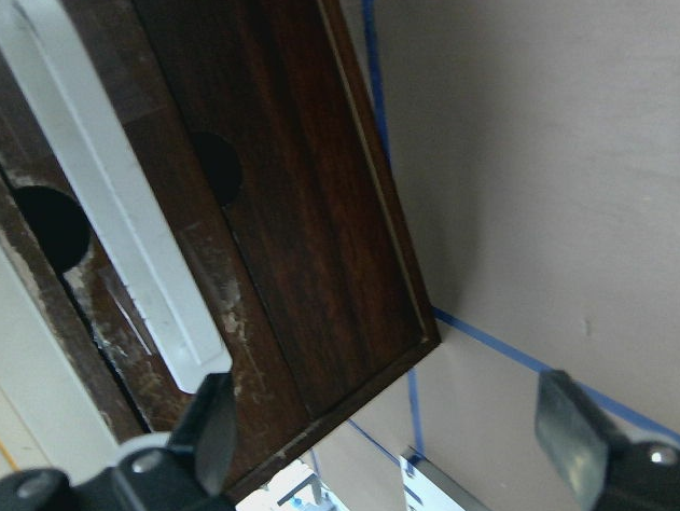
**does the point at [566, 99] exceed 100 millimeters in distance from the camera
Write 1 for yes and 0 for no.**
1

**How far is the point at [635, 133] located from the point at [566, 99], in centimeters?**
~3.1 centimeters

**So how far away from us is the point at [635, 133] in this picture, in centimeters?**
~19.5 centimeters

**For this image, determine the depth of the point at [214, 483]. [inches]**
~4.6 inches

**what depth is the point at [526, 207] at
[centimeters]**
~25.2 centimeters

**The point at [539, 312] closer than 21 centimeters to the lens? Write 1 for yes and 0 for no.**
0

